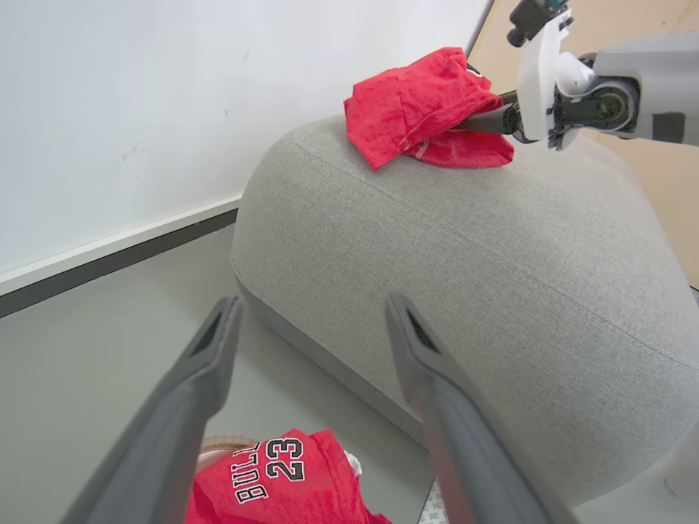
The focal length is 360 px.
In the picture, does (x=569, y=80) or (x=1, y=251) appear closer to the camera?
(x=569, y=80)

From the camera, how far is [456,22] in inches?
48.04

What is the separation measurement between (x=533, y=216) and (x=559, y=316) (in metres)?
0.113

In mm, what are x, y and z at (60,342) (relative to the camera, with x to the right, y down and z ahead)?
(-406, 113, 441)

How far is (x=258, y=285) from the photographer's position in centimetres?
48.9

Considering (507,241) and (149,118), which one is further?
(149,118)

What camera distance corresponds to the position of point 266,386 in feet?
1.687

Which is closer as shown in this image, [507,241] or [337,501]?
[337,501]

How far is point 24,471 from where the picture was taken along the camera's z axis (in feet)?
1.042

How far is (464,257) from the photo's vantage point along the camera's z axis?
1.205 feet

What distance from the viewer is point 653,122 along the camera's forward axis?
321mm

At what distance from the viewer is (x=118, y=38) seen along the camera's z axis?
0.404 m

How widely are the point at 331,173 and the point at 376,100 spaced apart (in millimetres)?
99

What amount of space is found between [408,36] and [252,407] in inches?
40.20

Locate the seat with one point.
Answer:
[494, 292]

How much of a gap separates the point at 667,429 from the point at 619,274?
0.148 m

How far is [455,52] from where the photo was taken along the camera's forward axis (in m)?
0.435

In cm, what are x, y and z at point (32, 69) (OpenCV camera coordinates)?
(-34.3, -21.3, 34.1)
